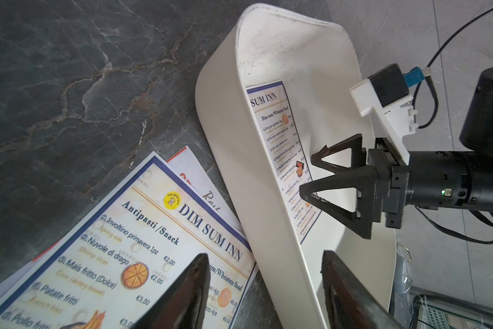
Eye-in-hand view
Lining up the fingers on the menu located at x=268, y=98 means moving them 0.00 metres right and 0.04 metres up.
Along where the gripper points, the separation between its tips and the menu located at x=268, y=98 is 0.18 metres.
